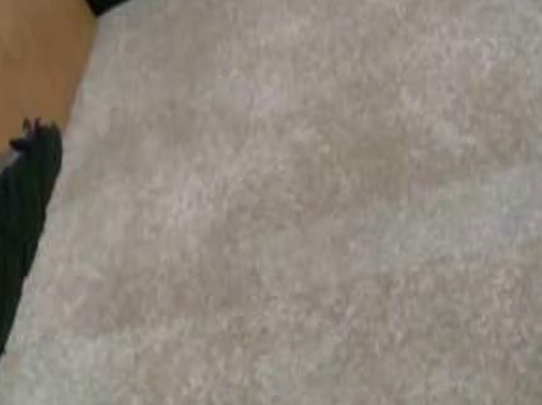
The surface at [185, 152] is it farther from camera than the surface at [435, 221]?
a. No
b. Yes
b
How far away does the surface at [390, 204] sit from the point where this was shot?
a. 17.9 inches
b. 12.5 inches
a
I want to know how far the surface at [258, 263] is from the camera.
a. 185.5 inches
b. 40.6 inches
c. 19.0 inches
d. 86.8 inches
c
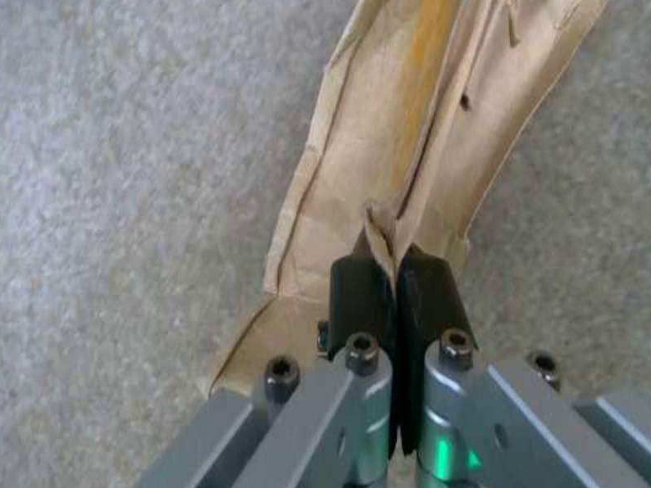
The surface at [213, 205] is it farther from camera than the surface at [357, 271]?
a. No
b. Yes
b
How far away does the surface at [285, 94] sit from the point where this was shot?
a. 13.4 inches
b. 7.0 inches
b
I want to know how far the surface at [377, 152] is from the camera.
a. 6.1 inches
b. 3.2 inches
c. 22.1 inches
d. 11.6 inches
a
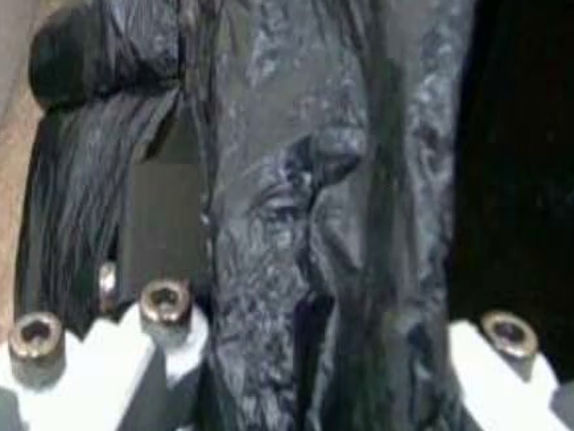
How far away does the surface at [383, 261] sit from the point where this was shot?
a. 3.6 inches
b. 13.7 inches
c. 8.8 inches
d. 5.6 inches
a
I want to know how far the surface at [114, 415] is from the camera.
a. 5.4 inches
b. 3.1 inches
c. 1.8 inches
b
